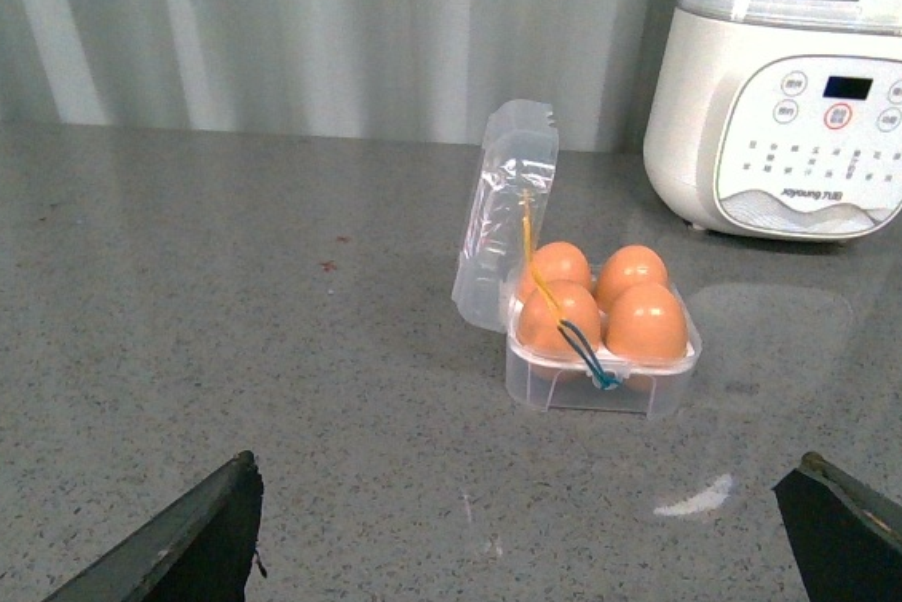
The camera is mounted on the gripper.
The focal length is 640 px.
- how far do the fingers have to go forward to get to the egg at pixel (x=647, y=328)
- 19.5 cm
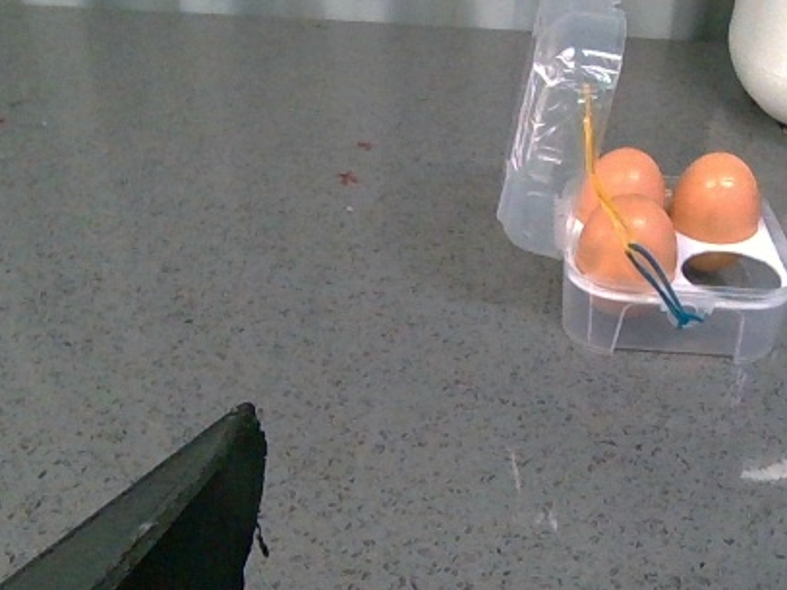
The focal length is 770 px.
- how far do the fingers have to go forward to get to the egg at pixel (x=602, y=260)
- 20.1 cm
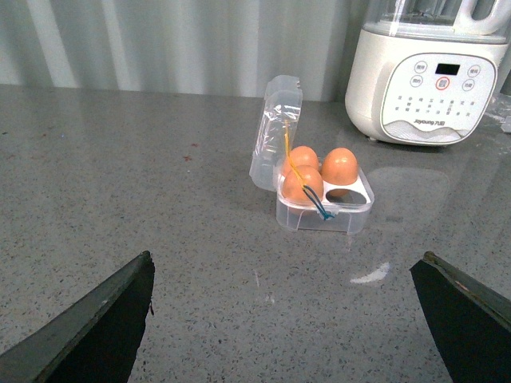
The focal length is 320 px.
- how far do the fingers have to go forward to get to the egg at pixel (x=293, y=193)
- 20.0 cm
